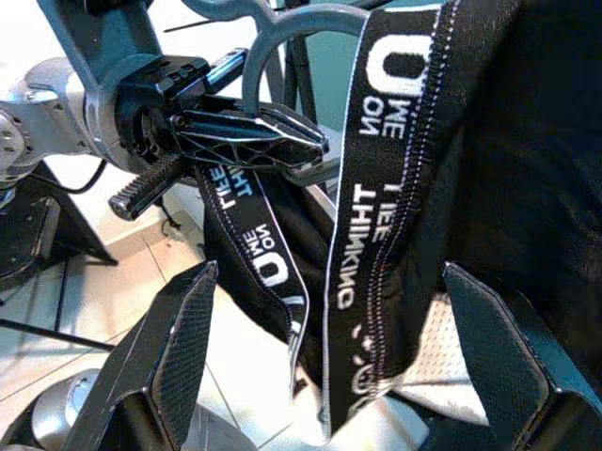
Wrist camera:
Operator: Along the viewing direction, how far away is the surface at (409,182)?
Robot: Around 12 cm.
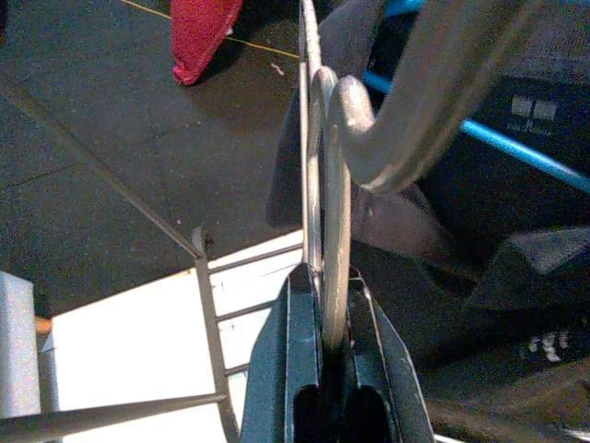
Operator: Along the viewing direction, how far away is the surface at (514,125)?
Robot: Around 18 cm.
